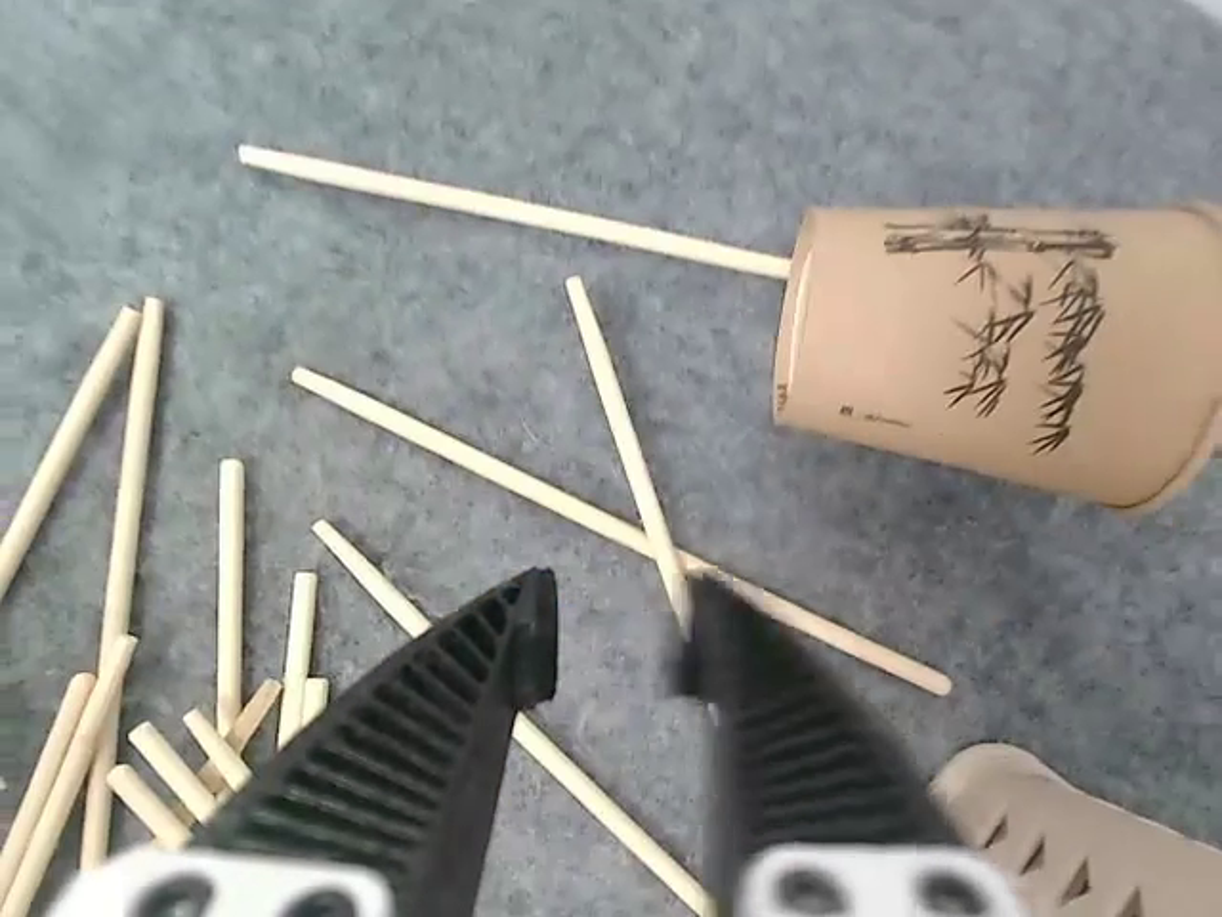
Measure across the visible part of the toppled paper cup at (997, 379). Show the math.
Actual size ~ 6.1 cm
Opposite edges: (997, 209), (997, 476)
Size in the image = 476 - 209 = 267 px
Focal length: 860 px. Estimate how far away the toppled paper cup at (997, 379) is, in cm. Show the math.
Distance from the camera = focal length * actual size / size in the image = 860 * 6.1 / 267 = 19.6 cm
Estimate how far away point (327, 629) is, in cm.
22.5
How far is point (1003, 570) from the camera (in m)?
0.242
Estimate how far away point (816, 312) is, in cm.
19.1
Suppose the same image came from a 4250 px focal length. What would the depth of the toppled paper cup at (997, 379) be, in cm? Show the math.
Distance from the camera = focal length * actual size / size in the image = 4250 * 6.1 / 267 = 97.1 cm
